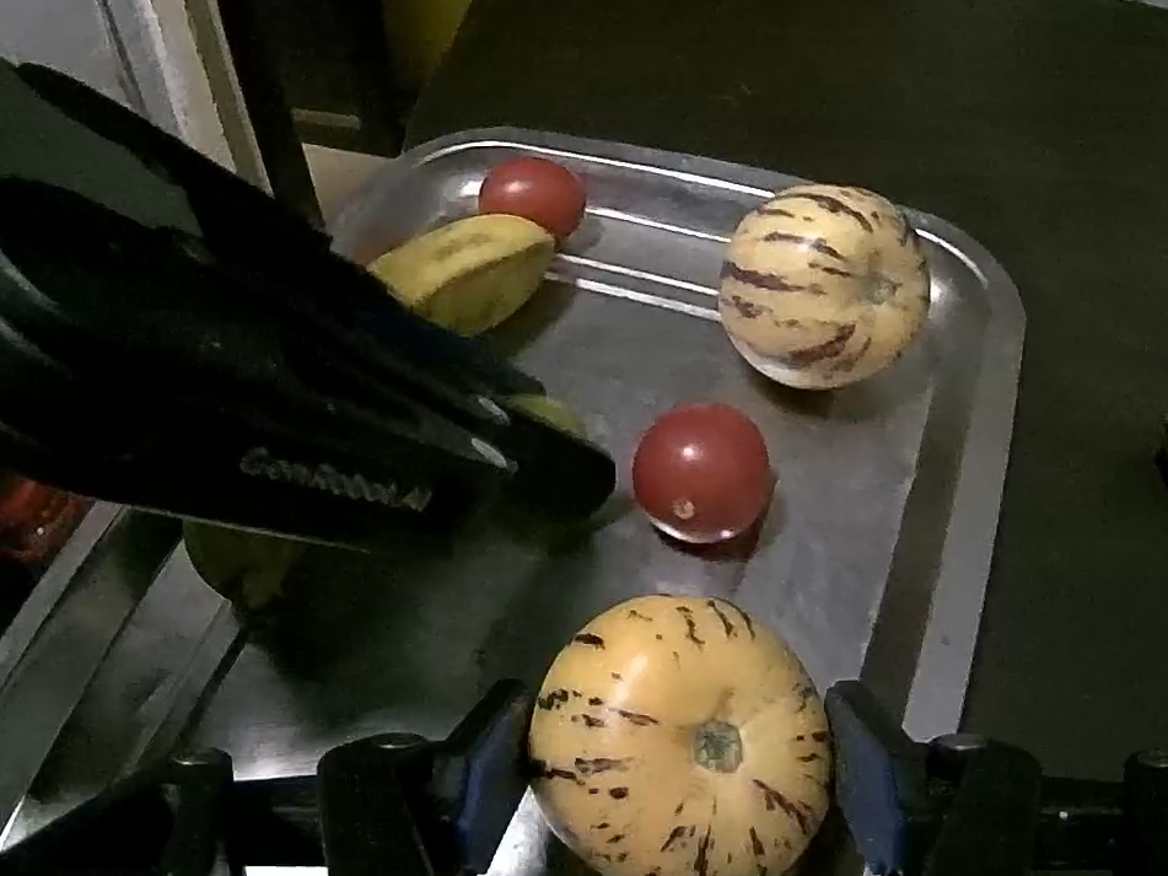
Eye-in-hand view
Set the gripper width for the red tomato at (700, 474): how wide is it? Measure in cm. I'd put it at 3.0 cm.
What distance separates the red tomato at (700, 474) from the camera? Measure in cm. Somewhere near 19.4 cm.
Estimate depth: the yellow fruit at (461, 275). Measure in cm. Approximately 22.2 cm.
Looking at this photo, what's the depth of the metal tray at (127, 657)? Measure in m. Roughly 0.188 m.
